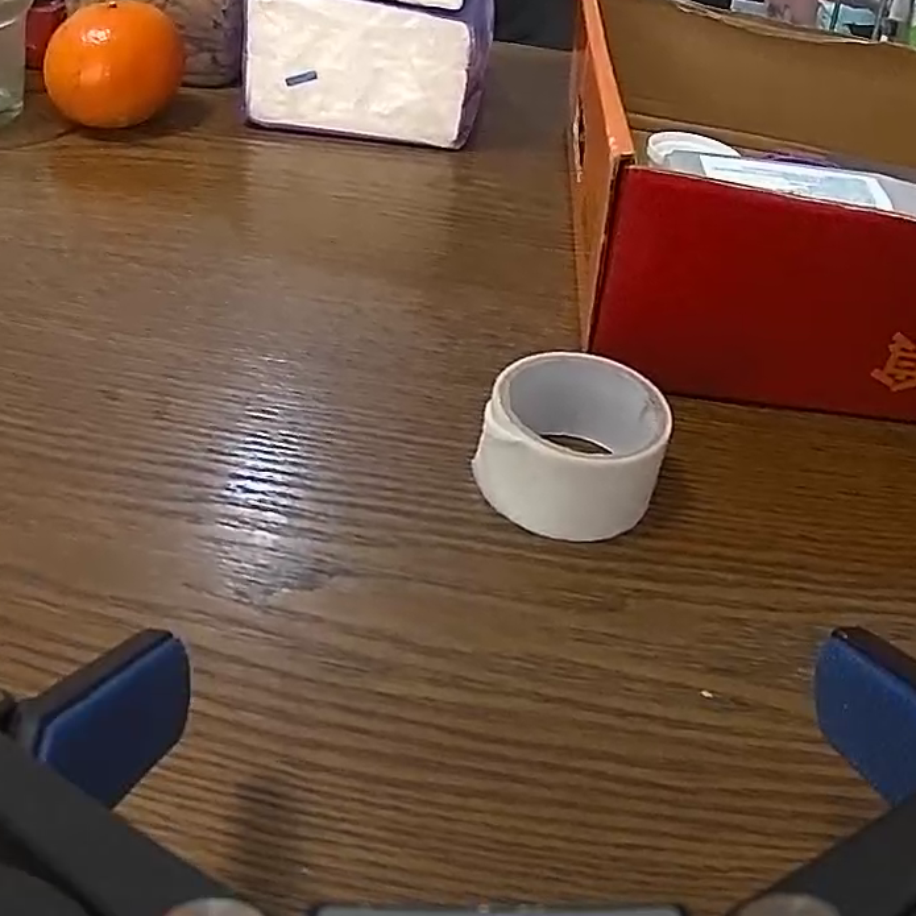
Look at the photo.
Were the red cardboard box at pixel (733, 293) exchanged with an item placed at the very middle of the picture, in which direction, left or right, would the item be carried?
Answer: Right
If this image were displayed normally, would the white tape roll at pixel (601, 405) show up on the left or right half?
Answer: Right
